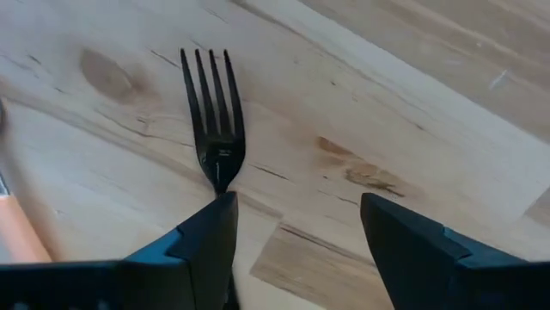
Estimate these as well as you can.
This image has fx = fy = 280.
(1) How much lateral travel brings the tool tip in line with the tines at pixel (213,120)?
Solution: 1.6in to the left
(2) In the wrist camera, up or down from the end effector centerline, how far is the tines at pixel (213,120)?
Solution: 1.0in up
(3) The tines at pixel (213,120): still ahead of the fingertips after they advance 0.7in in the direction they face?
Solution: yes
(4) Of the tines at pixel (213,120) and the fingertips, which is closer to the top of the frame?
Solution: the tines at pixel (213,120)
